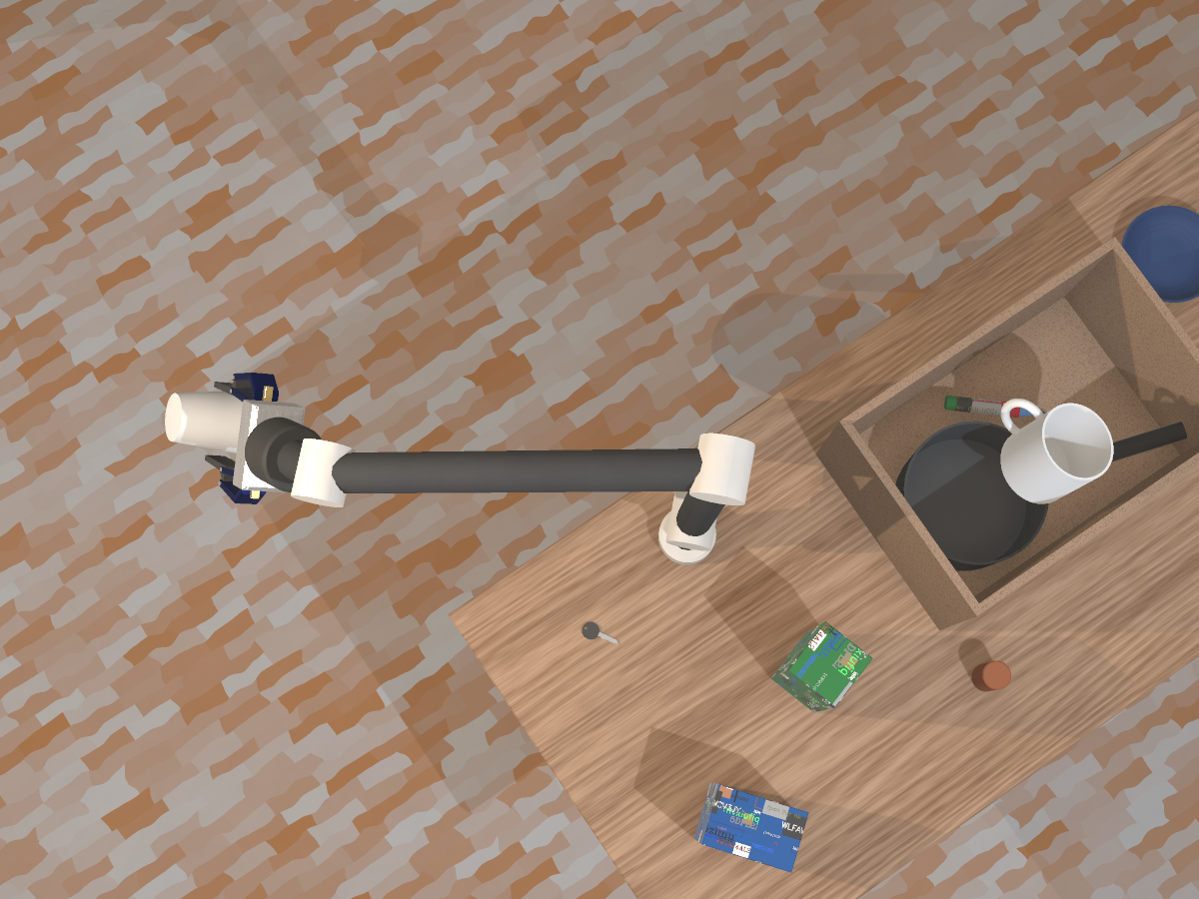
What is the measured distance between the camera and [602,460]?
1.715 metres

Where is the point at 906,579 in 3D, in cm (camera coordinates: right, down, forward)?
(37.0, 15.7, 221.1)

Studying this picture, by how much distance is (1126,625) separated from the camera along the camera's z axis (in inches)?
87.31

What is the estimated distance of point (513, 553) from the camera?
3120 mm

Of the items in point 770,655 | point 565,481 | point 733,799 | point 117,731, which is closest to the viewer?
point 565,481

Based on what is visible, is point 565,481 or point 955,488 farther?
point 955,488

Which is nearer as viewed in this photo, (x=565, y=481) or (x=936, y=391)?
(x=565, y=481)

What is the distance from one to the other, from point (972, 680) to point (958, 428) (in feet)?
0.998

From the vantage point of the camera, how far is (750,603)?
222.0 centimetres

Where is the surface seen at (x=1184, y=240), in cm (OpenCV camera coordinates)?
(73.1, -26.1, 229.4)

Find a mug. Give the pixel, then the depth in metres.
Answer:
[1066,445], 2.135 metres

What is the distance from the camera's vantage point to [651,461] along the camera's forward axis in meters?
1.704

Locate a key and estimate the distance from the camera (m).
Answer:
[596,632], 2.210 m

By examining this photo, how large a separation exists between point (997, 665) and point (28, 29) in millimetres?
2116

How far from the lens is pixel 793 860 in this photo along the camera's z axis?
2013 mm

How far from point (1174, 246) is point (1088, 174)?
3.221 ft

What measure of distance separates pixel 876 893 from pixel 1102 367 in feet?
3.739

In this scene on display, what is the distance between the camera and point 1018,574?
203.6 cm

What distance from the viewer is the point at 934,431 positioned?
2254 mm
